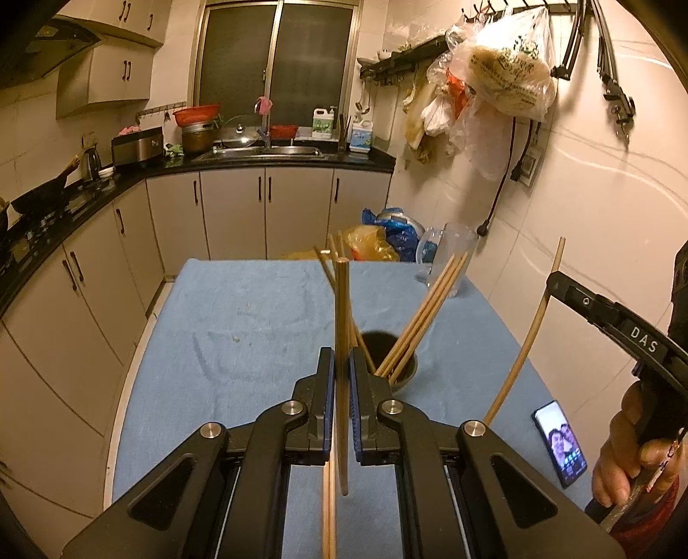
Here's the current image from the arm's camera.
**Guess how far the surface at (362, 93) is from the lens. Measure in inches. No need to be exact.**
58in.

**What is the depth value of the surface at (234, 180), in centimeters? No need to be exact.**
124cm.

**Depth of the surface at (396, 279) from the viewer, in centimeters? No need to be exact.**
59cm.

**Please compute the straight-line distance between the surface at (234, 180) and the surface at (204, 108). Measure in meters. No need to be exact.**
0.61m.

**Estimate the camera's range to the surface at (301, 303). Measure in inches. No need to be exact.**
19in.

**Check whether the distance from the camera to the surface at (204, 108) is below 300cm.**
Yes.

